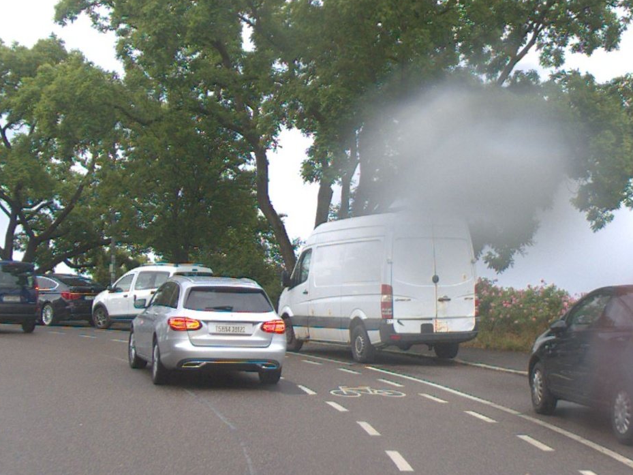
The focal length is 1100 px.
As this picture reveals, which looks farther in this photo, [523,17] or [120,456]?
[523,17]

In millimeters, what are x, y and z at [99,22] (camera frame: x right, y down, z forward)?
(-6748, -6375, 34741)

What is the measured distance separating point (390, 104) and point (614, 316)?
17.5 m

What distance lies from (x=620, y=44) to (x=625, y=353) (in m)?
21.3

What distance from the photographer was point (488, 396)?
14.1m

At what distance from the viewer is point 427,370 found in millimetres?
17711

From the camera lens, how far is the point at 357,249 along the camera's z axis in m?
20.5

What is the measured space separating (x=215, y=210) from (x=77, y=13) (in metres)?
8.04

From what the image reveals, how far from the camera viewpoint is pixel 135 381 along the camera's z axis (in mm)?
15382

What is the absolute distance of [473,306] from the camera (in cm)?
1976

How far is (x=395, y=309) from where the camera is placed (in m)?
19.1

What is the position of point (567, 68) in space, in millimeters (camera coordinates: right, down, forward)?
(7050, -4518, 30683)

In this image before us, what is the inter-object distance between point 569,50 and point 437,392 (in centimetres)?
1914

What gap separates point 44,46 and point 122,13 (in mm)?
13032

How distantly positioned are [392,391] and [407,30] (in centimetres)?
1423

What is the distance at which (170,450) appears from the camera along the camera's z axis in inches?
366

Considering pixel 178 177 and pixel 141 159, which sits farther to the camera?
pixel 141 159

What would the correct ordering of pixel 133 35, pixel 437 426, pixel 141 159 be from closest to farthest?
1. pixel 437 426
2. pixel 133 35
3. pixel 141 159

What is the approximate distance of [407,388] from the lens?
15404 mm

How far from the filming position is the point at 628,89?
30820 millimetres

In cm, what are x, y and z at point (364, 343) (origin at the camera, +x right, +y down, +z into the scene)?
(89, 184, 2005)

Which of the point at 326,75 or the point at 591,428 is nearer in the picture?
the point at 591,428

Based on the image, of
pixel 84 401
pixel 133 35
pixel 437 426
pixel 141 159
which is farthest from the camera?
pixel 141 159
